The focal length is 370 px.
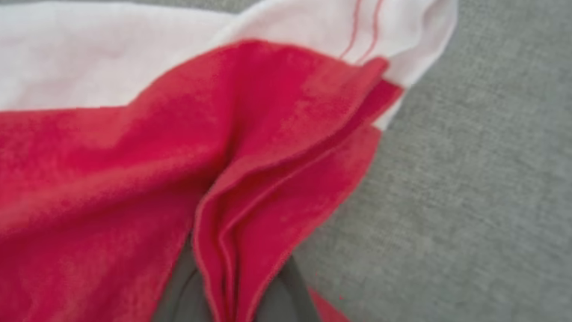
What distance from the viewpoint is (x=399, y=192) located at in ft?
0.310

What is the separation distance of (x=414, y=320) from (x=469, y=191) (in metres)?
0.033

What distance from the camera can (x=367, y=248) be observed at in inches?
3.56

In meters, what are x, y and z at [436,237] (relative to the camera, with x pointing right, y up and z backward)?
(0.034, -0.018, -0.092)

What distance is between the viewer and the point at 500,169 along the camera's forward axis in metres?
0.098

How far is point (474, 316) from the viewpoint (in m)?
0.088

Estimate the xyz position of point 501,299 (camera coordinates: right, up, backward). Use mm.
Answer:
(47, -30, -90)

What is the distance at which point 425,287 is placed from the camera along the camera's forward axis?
89 millimetres

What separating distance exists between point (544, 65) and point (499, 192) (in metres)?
0.038

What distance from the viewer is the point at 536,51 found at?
109mm

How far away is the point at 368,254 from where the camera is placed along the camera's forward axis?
0.296ft

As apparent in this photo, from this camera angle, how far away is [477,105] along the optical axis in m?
0.102

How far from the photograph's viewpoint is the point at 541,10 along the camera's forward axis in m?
0.114

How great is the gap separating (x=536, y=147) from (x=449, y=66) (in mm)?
28

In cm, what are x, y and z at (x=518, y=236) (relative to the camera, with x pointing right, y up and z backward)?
(5.2, -1.7, -9.4)
